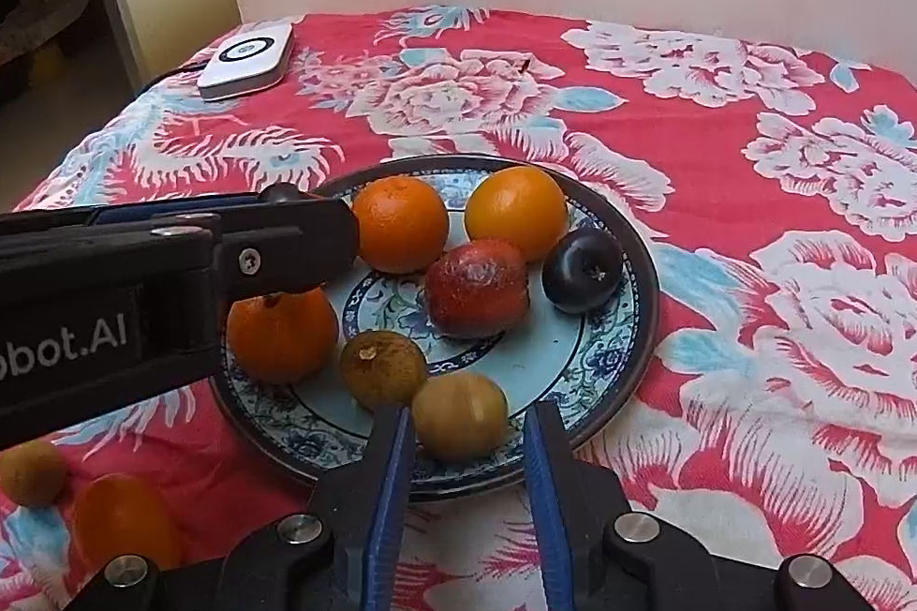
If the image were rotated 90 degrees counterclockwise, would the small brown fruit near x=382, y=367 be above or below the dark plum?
below

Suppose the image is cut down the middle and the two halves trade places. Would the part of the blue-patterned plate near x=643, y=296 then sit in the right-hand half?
no

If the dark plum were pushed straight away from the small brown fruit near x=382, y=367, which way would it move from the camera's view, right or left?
right

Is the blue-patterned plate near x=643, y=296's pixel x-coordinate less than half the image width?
no

